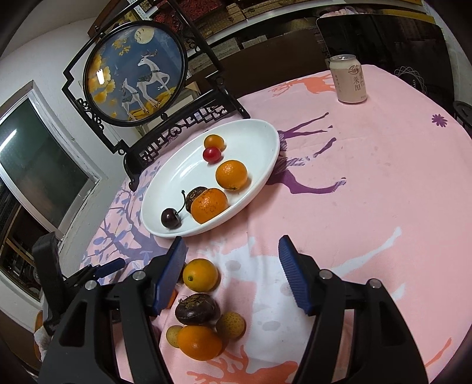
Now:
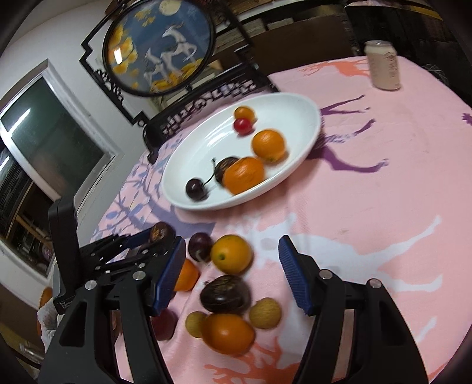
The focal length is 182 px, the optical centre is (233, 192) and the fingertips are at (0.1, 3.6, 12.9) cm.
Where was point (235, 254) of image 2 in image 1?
[202, 275]
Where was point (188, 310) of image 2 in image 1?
[168, 324]
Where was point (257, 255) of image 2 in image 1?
[223, 275]
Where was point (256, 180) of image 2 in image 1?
[218, 210]
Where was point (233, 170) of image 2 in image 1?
[198, 202]
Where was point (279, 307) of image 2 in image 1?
[243, 319]
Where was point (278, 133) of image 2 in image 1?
[239, 163]
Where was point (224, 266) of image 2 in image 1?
[193, 286]
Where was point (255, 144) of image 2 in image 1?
[218, 175]
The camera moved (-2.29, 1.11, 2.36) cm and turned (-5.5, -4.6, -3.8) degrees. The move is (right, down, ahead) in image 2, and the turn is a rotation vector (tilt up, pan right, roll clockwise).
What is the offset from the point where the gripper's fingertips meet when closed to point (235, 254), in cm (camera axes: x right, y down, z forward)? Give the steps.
Match in image 1: (202, 275)
Lens distortion: too large to triangulate
Depth by eye ~ 14.0 cm
Right of the camera = (x - centre x) * depth / focal length = (235 - 233) * 14.0 / 182 = 0.2 cm
Down from the camera = (y - centre y) * depth / focal length = (254 - 192) * 14.0 / 182 = 4.8 cm
From the fingertips = (right, down, depth) - fingertips = (0.2, 4.8, 14.0) - (0.1, 3.6, 12.9) = (0.1, 1.2, 1.1) cm
If I closed now, would that point be between the fingertips? maybe
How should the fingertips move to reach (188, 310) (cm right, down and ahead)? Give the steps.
Match in image 1: (168, 324)
Lens distortion: too large to triangulate
Depth by eye ~ 14.6 cm
Right of the camera ~ -4.4 cm
Down from the camera ~ 11.4 cm
From the fingertips = (right, down, depth) - fingertips = (-4.4, 11.4, 14.6) - (0.1, 3.6, 12.9) = (-4.5, 7.8, 1.7) cm
If I closed now, would that point be between the fingertips? no
